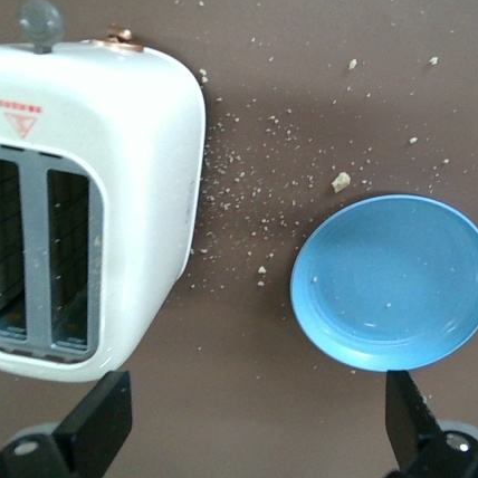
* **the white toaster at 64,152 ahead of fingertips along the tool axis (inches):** 3.3
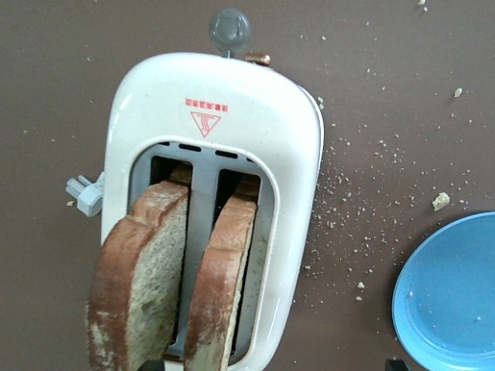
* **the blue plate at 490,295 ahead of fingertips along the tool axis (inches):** 9.3
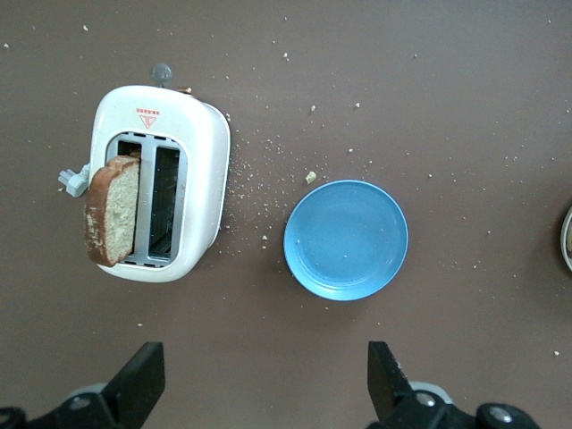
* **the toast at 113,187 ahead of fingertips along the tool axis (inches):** 6.6
